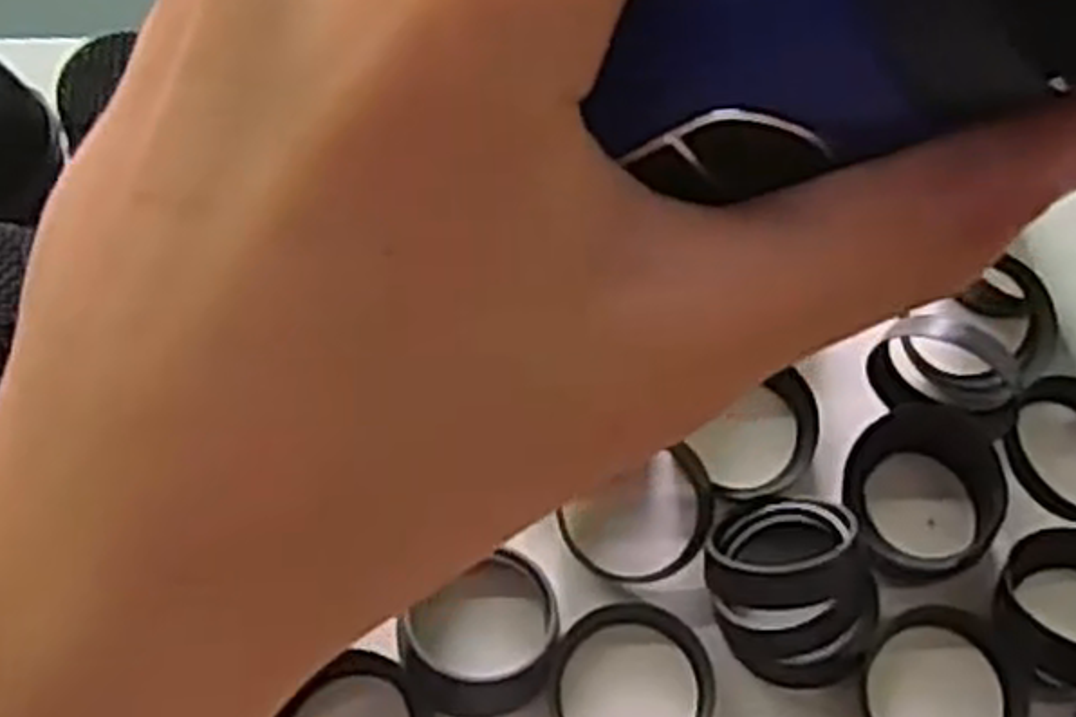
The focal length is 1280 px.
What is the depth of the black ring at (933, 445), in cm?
36.9
